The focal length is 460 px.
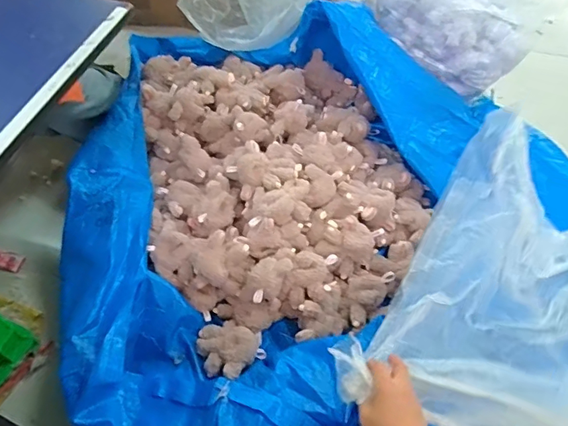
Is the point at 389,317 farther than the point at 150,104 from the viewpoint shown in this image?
No

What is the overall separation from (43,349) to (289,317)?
1.619ft

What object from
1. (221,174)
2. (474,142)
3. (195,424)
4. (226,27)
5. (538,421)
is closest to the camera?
(538,421)

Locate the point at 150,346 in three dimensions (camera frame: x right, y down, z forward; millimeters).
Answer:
(-259, 261, 890)

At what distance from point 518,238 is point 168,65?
96.9cm

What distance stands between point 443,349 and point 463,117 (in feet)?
1.910

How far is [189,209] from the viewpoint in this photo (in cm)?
101.0

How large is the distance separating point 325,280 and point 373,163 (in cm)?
36.2

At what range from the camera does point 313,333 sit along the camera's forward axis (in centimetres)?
87.8

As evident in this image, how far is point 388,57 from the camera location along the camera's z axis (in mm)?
1058

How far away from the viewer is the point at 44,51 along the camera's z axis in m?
0.620

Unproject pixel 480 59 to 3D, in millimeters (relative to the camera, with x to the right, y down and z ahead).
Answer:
(474, -371, 1105)

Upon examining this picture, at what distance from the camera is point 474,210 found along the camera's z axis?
0.775 m

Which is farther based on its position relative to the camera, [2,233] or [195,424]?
[2,233]

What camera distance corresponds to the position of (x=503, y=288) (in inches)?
31.62

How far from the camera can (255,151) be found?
3.374 ft

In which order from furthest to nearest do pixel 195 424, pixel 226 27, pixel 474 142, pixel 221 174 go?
pixel 226 27 → pixel 221 174 → pixel 474 142 → pixel 195 424

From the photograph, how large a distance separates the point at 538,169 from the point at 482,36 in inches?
13.96

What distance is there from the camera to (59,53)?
0.621m

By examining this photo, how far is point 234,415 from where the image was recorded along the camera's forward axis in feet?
2.421

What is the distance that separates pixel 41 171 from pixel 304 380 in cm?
86.6

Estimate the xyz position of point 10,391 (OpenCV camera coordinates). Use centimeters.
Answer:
(-51.1, 33.4, 85.6)

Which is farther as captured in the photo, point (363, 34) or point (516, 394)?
point (363, 34)
